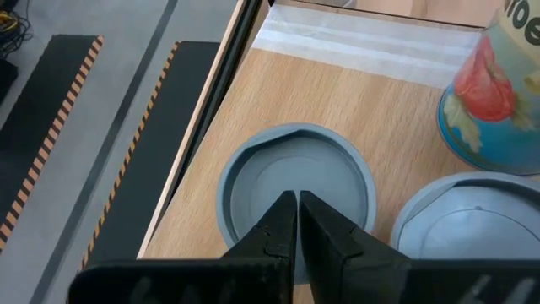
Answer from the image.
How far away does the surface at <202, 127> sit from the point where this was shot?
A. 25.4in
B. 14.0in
B. 14.0in
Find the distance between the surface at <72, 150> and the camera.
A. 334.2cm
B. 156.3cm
B. 156.3cm
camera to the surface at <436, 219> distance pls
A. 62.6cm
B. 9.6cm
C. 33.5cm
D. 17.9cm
B. 9.6cm
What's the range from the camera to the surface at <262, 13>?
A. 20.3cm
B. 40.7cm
B. 40.7cm
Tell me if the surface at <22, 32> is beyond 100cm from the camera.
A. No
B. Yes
B. Yes
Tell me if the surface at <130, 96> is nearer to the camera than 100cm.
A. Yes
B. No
B. No
